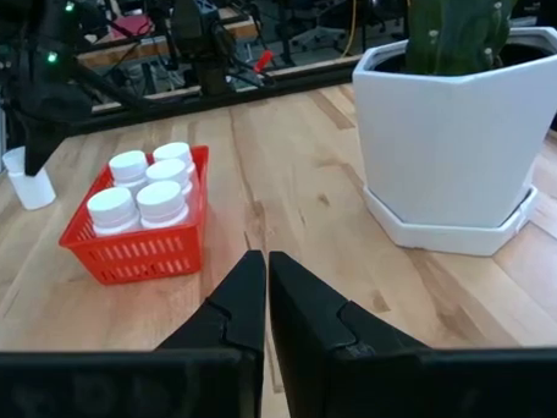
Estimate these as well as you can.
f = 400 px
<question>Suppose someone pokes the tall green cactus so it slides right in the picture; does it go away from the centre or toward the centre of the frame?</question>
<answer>Away from the centre.</answer>
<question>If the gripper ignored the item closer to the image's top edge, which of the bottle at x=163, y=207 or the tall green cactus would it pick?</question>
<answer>The bottle.</answer>
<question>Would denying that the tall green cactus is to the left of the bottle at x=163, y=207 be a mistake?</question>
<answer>No.</answer>
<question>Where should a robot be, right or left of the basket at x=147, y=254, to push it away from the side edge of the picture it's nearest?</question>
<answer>Left.</answer>
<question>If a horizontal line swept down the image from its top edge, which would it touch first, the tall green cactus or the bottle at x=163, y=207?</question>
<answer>The tall green cactus.</answer>
